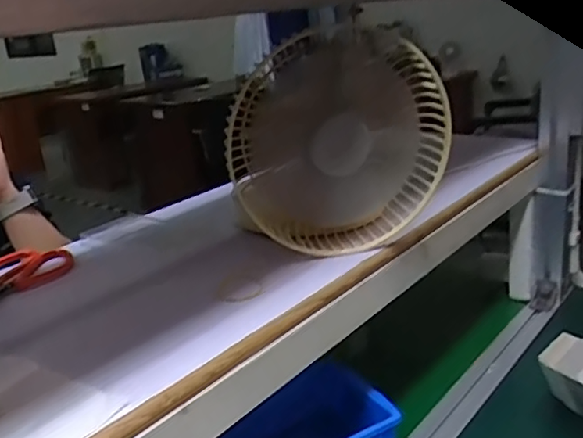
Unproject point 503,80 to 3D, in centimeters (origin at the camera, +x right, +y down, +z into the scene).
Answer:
(95.4, -62.0, 270.7)

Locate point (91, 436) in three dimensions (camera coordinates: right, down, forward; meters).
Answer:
(-0.111, 0.121, 0.334)

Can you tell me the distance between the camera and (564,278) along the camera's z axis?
873 mm

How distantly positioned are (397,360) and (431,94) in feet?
2.10

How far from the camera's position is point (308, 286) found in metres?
0.48

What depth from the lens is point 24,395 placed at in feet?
1.22

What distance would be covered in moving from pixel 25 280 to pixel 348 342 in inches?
26.73

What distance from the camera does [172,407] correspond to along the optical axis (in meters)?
0.37

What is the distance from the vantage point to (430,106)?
0.54 m

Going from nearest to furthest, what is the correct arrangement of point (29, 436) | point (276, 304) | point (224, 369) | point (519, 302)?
point (29, 436)
point (224, 369)
point (276, 304)
point (519, 302)

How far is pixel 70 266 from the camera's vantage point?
569 millimetres

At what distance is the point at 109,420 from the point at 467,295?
0.72 m

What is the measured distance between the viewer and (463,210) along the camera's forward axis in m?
0.65

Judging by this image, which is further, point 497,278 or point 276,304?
point 497,278

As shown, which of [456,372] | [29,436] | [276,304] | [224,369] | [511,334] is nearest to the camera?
[29,436]

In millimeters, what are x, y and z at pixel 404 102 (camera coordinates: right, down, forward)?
(100, -103, 533)

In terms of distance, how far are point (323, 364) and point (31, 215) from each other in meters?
0.53

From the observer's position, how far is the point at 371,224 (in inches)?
22.93

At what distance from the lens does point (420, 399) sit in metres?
1.05

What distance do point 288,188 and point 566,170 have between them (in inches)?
17.61

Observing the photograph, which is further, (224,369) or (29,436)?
(224,369)

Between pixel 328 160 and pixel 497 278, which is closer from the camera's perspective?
pixel 328 160

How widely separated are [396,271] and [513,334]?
275 millimetres
